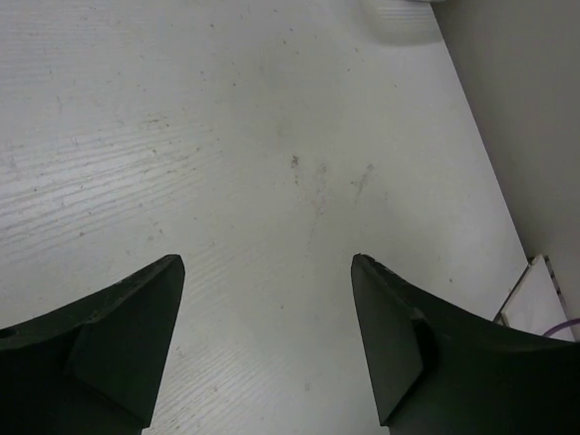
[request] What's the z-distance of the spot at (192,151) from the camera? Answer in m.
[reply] 0.26
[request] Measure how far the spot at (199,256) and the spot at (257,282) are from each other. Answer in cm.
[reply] 5
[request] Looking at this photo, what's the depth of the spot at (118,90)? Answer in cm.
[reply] 23
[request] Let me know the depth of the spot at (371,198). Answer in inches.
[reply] 15
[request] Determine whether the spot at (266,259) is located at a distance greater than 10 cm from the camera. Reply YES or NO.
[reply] YES.
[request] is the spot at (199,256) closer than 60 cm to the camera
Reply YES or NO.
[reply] YES.
